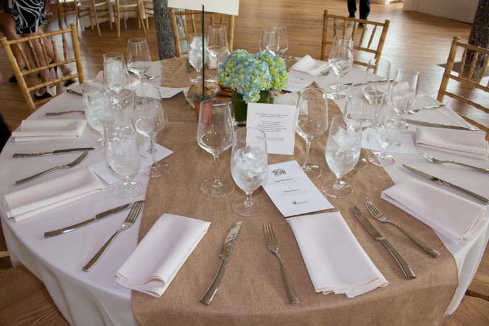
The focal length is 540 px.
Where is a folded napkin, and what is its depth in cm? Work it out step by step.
Location: (51, 194)
Edges: (5, 210), (98, 179)
Apparent size = √((98 - 5)² + (210 - 179)²) = 98 px
Real size ≈ 20.5 cm
Depth = focal length · real size / apparent size = 540 · 20.5 / 98 = 113.0 cm
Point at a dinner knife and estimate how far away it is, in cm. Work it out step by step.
Location: (88, 221)
Edges: (44, 237), (134, 202)
Apparent size = √((134 - 44)² + (237 - 202)²) = 97 px
Real size ≈ 19.4 cm
Depth = focal length · real size / apparent size = 540 · 19.4 / 97 = 108.0 cm
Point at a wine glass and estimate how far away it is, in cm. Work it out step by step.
Location: (215, 141)
Edges: (214, 98), (216, 196)
Apparent size = √((216 - 214)² + (196 - 98)²) = 98 px
Real size ≈ 21.1 cm
Depth = focal length · real size / apparent size = 540 · 21.1 / 98 = 116.3 cm
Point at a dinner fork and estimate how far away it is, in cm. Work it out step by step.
Location: (275, 251)
Edges: (264, 221), (295, 304)
Apparent size = √((295 - 264)² + (304 - 221)²) = 89 px
Real size ≈ 16.7 cm
Depth = focal length · real size / apparent size = 540 · 16.7 / 89 = 101.3 cm
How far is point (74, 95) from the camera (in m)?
1.597
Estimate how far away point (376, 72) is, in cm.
152.6
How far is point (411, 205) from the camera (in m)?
1.104
